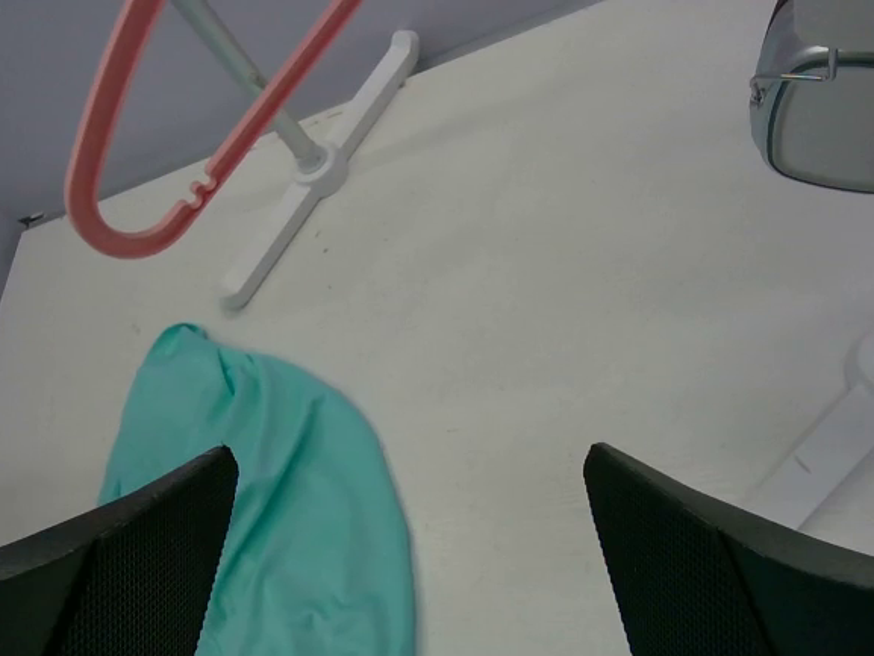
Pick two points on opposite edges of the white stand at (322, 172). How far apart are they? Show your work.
Actual size ≈ 37.0 cm
Edge pixels: (227, 306), (417, 40)
Size in pixels = sqrt((417 - 227)^2 + (306 - 40)^2) = 327 px
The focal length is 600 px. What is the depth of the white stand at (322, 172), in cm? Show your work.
Depth = focal length * actual size / size in pixels = 600 * 37.0 / 327 = 67.9 cm
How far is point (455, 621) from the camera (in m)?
0.430
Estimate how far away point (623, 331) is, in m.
0.459
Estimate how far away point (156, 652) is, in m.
0.104
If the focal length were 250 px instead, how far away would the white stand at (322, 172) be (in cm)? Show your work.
Depth = focal length * actual size / size in pixels = 250 * 37.0 / 327 = 28.3 cm
